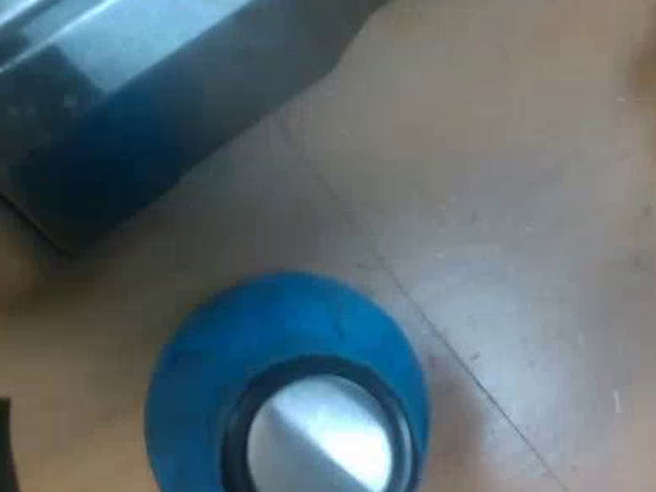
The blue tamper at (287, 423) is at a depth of 13cm.
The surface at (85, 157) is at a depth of 15cm.
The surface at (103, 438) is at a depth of 19cm.
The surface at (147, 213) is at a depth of 19cm.
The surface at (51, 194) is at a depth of 15cm.
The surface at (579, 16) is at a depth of 21cm.
